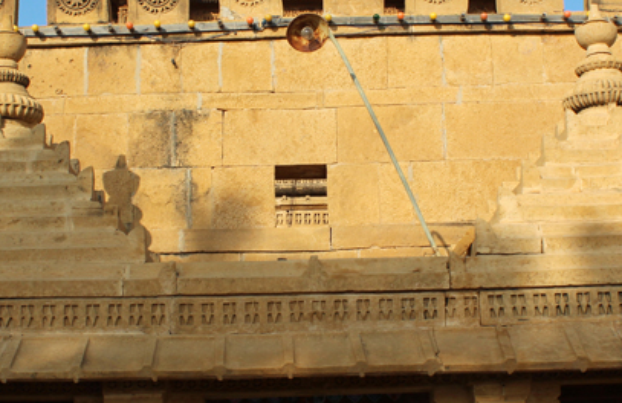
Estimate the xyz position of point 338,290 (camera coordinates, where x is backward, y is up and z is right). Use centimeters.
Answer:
(-747, -60, 18)

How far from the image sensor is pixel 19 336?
7.37 m

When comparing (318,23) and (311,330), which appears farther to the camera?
(318,23)

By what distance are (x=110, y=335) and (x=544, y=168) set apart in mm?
3409

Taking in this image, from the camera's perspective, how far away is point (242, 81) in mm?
11011

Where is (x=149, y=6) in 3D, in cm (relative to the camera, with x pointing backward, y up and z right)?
(-1131, 197, -164)

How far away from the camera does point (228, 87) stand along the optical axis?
1100cm

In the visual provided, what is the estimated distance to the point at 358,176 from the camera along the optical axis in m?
10.8

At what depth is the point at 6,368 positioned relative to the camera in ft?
23.0

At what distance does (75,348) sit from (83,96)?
14.3 feet

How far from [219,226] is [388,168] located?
1.72m

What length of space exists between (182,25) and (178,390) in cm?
484

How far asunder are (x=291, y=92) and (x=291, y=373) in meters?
4.56

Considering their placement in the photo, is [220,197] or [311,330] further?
[220,197]

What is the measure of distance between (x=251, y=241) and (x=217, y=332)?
3.13 m

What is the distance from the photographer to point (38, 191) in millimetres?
8129

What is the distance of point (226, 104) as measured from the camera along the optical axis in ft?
36.0

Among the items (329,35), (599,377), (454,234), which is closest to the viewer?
(599,377)

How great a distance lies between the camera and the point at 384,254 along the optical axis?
34.7 ft

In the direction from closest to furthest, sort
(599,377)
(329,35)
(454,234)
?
1. (599,377)
2. (329,35)
3. (454,234)

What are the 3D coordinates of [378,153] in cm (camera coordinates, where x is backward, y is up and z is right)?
(-1084, 47, 65)

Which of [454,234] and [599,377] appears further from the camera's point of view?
[454,234]

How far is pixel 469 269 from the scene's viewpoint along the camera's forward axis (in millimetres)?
7499
